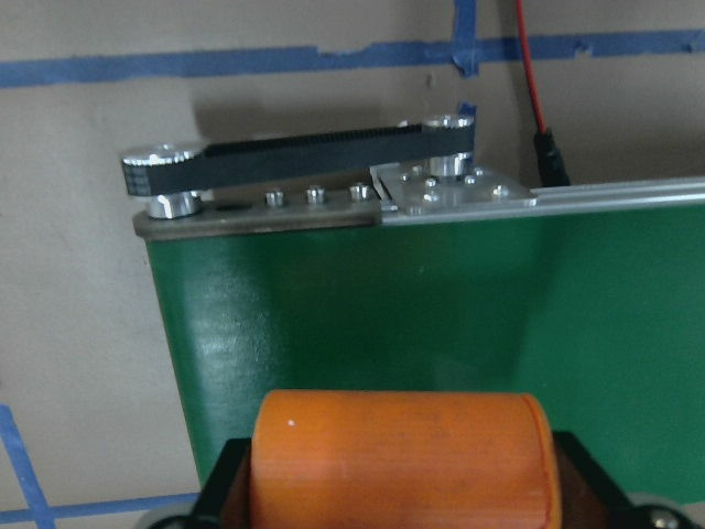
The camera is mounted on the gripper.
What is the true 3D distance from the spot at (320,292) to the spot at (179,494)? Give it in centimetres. 19.7
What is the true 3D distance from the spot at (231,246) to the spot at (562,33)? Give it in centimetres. 16.7
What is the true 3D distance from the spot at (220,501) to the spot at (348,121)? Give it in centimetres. 16.2
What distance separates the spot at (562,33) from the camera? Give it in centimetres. 21.8
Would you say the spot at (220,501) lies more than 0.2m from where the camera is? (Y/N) N
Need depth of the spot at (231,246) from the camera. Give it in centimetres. 16.7
